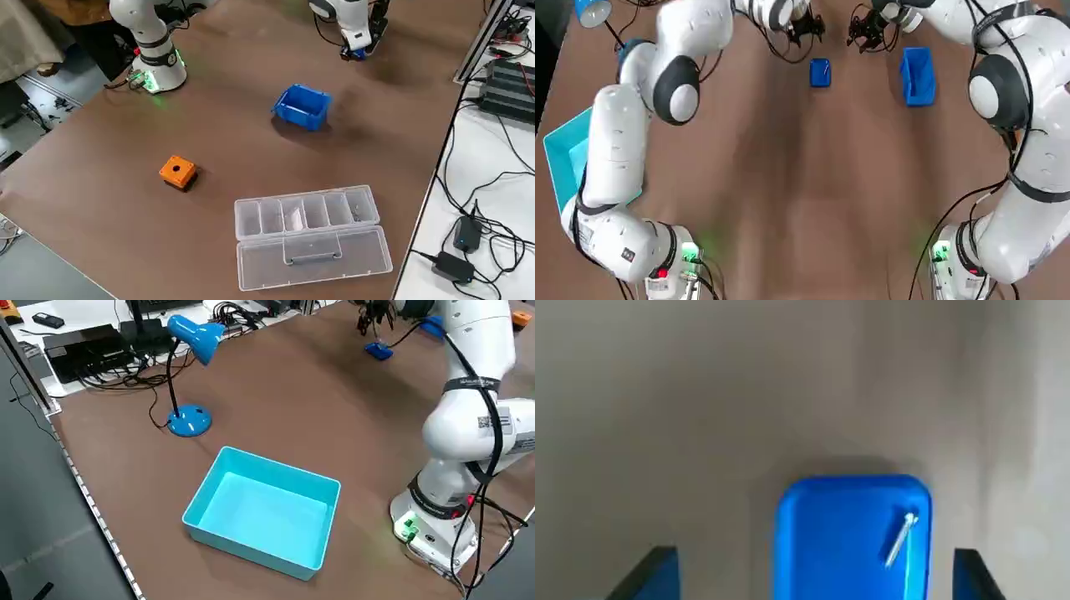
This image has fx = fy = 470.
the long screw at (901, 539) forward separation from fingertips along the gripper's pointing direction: 0.099 meters.
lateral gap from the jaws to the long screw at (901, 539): Right: 0.038 meters.
